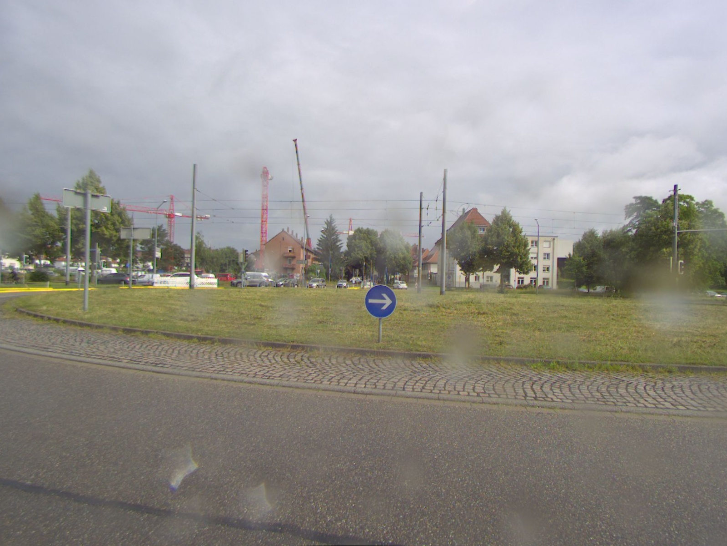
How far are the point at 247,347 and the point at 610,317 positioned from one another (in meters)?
9.88

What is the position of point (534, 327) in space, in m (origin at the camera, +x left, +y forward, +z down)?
(-3.81, 10.08, 1.17)

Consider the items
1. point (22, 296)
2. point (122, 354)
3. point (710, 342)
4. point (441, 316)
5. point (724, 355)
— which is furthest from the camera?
point (22, 296)

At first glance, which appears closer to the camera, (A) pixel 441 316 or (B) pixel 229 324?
(B) pixel 229 324

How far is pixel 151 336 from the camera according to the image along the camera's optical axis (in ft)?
27.6

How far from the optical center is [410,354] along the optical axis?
738 cm

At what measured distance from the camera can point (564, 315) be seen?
12.9 m

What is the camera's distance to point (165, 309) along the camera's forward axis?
1213cm

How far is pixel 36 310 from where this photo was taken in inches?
451

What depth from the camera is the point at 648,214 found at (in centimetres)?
5565

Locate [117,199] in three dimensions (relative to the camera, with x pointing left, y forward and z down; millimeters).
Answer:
(34770, 62288, -9979)

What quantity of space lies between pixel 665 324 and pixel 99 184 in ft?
223

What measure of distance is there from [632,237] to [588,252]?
6.87 metres

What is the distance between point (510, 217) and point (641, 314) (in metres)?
54.9

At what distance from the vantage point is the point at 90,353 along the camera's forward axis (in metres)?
6.88

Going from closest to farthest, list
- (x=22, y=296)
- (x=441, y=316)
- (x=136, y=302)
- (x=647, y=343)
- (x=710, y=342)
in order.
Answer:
1. (x=647, y=343)
2. (x=710, y=342)
3. (x=441, y=316)
4. (x=136, y=302)
5. (x=22, y=296)

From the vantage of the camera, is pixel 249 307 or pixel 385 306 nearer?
pixel 385 306

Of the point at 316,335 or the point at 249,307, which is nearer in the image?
the point at 316,335

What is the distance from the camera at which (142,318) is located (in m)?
9.98

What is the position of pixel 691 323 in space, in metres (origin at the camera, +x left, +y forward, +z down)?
(-8.55, 11.87, 1.27)

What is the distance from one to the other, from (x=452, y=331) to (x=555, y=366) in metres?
2.41

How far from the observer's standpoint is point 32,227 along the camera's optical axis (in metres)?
62.6

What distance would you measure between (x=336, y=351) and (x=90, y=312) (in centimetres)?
680
